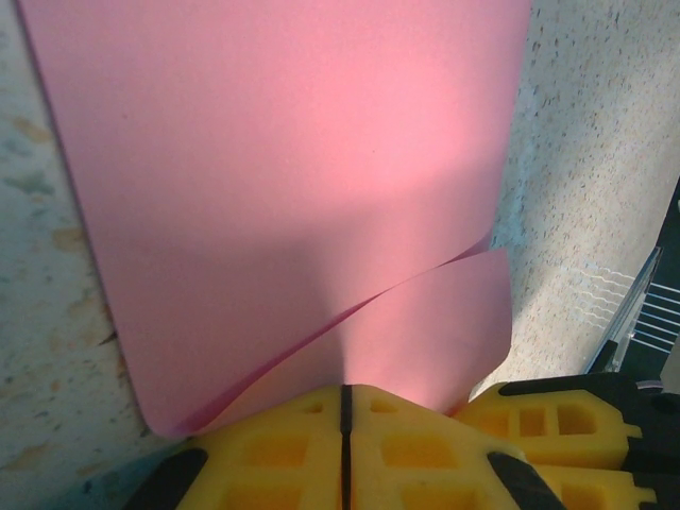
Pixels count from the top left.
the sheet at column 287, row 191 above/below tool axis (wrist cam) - 5.2 centimeters up
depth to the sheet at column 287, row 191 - 6.5 centimeters
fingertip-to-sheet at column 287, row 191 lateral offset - 0.9 centimeters to the left
